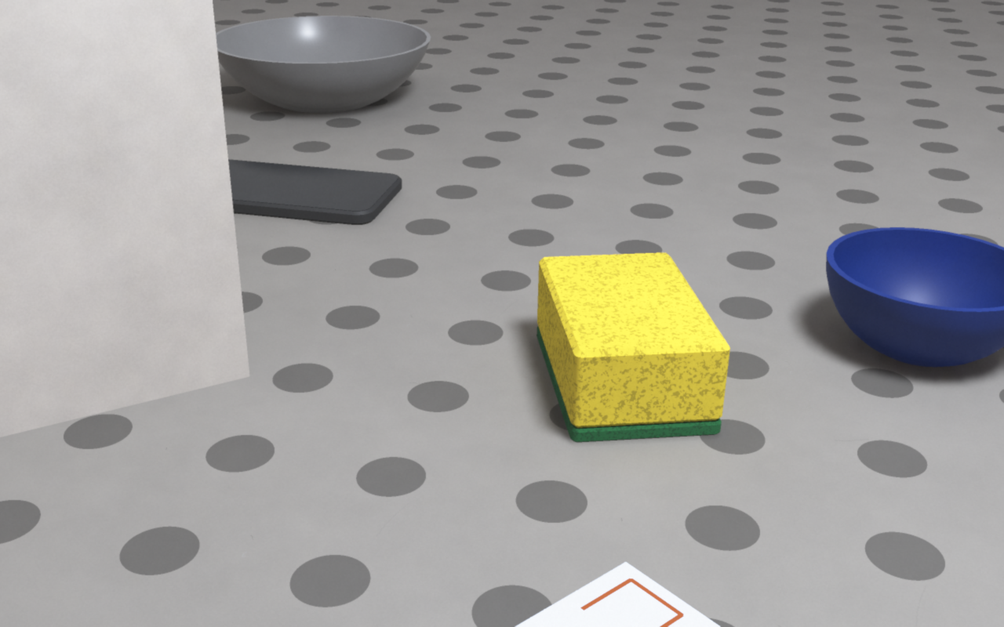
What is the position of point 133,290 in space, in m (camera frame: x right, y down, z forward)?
(-0.140, -0.009, 0.421)

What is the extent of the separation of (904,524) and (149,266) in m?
0.288

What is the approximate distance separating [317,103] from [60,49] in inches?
16.52

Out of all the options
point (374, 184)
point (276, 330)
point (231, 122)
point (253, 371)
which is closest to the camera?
point (253, 371)

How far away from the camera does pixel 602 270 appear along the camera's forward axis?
467 millimetres

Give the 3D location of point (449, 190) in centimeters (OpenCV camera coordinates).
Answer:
(-3.2, -7.4, 66.7)

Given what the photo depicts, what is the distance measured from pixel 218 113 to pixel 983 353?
320mm

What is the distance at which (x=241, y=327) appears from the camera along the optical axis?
0.450 m

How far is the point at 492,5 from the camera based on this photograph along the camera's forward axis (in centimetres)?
119.8

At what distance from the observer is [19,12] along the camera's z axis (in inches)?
14.31

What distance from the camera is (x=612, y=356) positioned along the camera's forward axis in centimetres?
40.3

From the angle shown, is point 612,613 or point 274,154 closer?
point 612,613

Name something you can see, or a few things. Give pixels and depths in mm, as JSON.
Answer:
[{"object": "bowl", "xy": [921, 280], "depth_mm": 517}, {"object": "phone", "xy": [310, 192], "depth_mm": 638}]

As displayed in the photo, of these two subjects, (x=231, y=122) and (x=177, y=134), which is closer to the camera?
(x=177, y=134)

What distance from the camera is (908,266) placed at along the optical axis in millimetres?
518

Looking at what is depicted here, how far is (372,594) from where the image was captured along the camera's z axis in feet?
1.117

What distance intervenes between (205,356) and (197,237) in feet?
0.170

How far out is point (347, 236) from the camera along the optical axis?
23.64 inches
